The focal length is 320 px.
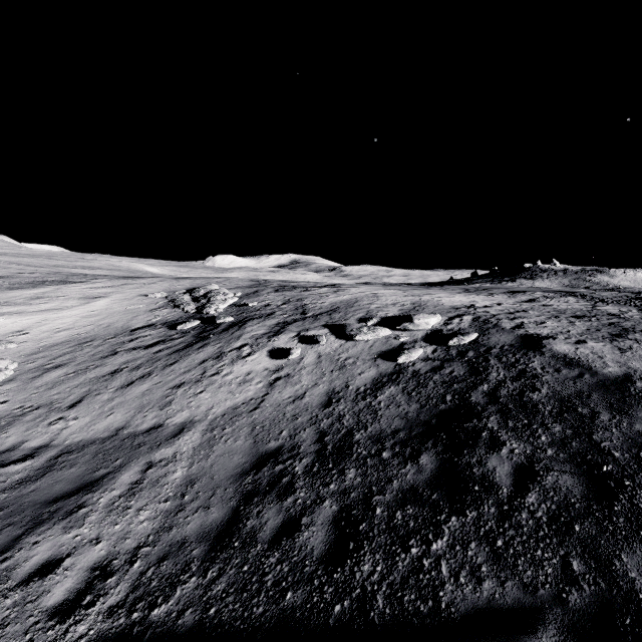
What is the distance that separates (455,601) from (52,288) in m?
30.3

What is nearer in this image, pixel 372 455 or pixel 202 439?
pixel 372 455

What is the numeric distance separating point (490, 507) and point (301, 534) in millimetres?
3174

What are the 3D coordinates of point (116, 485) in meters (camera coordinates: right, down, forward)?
(-4.61, 3.70, 7.25)

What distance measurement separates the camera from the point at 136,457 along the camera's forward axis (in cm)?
812

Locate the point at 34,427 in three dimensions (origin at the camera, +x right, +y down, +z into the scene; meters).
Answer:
(-9.08, 3.39, 10.17)

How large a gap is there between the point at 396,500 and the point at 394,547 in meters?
0.85

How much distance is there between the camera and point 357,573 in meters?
4.73

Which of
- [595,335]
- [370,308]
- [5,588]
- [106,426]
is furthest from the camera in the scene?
[370,308]

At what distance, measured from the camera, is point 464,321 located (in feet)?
42.9

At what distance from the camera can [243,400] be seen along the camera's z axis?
10.0 metres

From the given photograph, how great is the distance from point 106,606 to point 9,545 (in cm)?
273

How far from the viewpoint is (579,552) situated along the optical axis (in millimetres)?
4391

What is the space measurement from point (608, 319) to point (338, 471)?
539 inches

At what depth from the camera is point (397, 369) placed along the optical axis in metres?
9.99

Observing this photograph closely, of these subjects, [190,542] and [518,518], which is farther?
[190,542]

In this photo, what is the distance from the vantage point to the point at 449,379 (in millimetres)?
8977

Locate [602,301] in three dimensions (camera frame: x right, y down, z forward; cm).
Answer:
(1746, -121, 1992)

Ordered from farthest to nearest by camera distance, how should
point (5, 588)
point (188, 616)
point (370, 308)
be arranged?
point (370, 308)
point (5, 588)
point (188, 616)

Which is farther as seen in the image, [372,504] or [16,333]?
[16,333]

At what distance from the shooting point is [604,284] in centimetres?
5256

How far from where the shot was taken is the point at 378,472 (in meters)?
6.40

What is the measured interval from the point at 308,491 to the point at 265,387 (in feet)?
15.0
